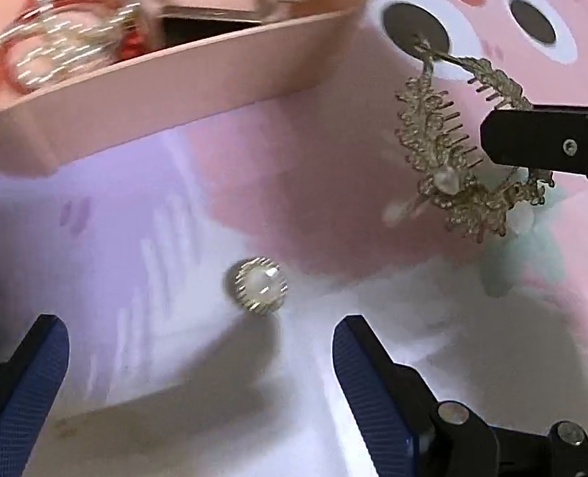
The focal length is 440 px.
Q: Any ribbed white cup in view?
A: no
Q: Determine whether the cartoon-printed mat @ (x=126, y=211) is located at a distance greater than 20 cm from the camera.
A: no
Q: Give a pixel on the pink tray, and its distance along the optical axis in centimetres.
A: (x=170, y=82), 13.4 cm
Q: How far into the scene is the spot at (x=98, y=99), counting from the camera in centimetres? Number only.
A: 12.4
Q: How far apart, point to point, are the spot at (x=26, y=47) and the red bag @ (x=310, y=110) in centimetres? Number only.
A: no red bag visible
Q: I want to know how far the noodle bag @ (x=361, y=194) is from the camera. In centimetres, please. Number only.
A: not in this picture
